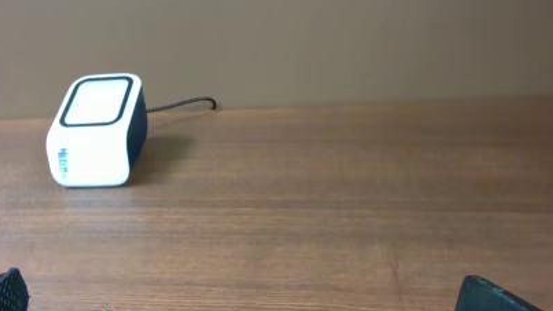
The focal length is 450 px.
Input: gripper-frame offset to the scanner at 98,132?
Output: 152 mm left / 124 mm down / 353 mm forward
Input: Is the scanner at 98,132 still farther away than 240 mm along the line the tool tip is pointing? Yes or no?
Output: Yes
